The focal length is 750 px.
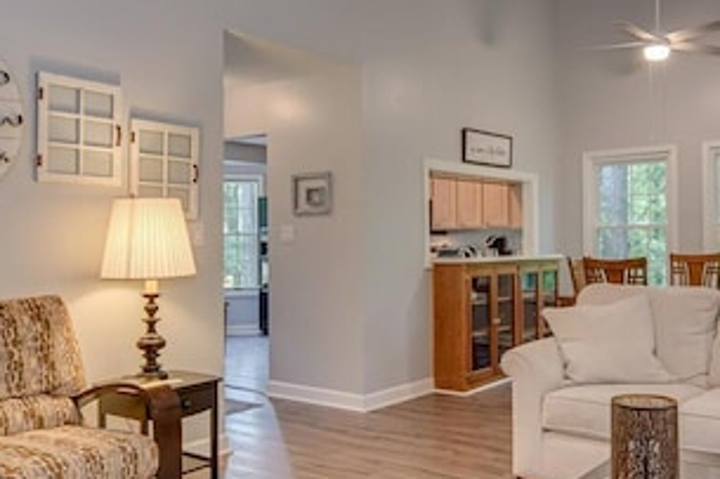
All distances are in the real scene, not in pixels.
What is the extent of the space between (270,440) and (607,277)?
2.70 metres

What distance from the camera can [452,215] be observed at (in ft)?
20.0

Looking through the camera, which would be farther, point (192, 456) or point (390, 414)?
point (390, 414)

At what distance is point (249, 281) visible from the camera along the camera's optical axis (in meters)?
9.91

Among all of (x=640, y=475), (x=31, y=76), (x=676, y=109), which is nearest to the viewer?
(x=640, y=475)

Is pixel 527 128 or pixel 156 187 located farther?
pixel 527 128

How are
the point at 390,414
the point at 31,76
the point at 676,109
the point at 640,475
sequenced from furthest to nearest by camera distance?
the point at 676,109, the point at 390,414, the point at 31,76, the point at 640,475

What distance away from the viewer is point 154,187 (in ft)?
13.2

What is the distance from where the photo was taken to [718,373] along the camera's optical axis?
135 inches

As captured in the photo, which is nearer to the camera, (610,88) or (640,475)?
(640,475)

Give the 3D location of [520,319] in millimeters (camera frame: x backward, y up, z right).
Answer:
(-6156, -665, 1348)

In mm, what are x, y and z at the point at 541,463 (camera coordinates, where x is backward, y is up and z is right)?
(-3386, -1021, 836)

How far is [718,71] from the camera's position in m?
6.41

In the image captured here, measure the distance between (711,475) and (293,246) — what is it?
3.85 metres

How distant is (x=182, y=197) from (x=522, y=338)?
10.6 ft

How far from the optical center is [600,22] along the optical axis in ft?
23.1

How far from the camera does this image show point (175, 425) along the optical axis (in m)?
3.08

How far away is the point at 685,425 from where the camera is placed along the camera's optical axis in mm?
2941

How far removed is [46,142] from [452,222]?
3321 mm

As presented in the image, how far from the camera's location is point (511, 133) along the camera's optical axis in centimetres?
664

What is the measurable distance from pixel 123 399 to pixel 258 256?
21.3 feet

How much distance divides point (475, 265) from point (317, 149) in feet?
4.83

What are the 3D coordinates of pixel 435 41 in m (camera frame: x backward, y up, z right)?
(-5.82, 1.56, 0.61)
